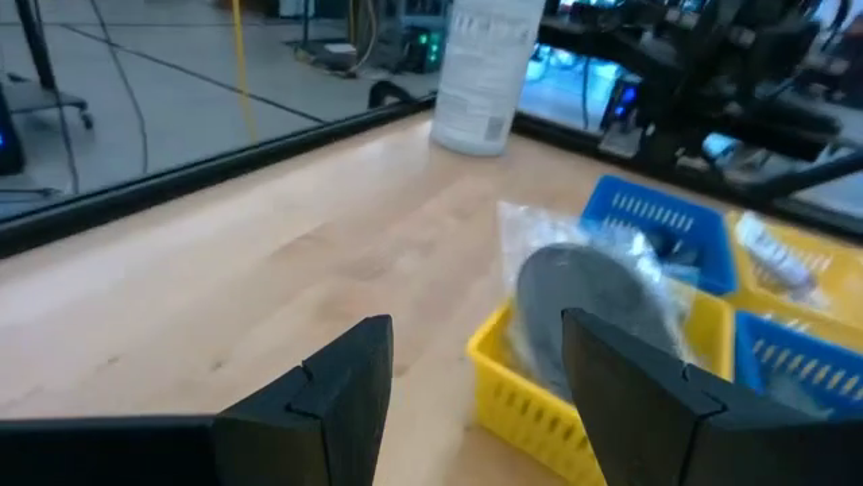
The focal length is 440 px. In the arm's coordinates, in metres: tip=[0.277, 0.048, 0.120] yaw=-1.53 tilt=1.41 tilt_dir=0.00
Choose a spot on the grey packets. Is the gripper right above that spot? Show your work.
Grey packets: pixel (592, 292)
Spot straight below the gripper: below the image
Gap right in the image ~ 0.084 m
Gap up in the image ~ 0.103 m
Image right, in the arm's axes = (cos(yaw), sin(yaw)) = (cos(-1.53), sin(-1.53)) = (0.041, -0.999)
Image up, in the arm's axes = (-sin(yaw), cos(yaw)) = (0.999, 0.041)
Move = gap right * image right + gap up * image up = 0.084 * (0.041, -0.999) + 0.103 * (0.999, 0.041) = (0.106, -0.080) m
Target = tip + move = (0.277, 0.048) + (0.106, -0.080) = (0.383, -0.032) m
Length of the move = sqrt(0.106**2 + (-0.080)**2) = 0.133 m
Lined up (within 0.02 m)? 0.133 >= 0.02, so no
